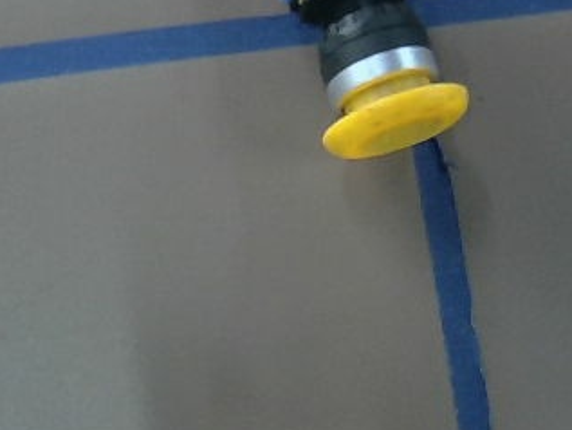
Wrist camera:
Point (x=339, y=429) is 0.0 cm above the table.
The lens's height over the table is 23.2 cm.
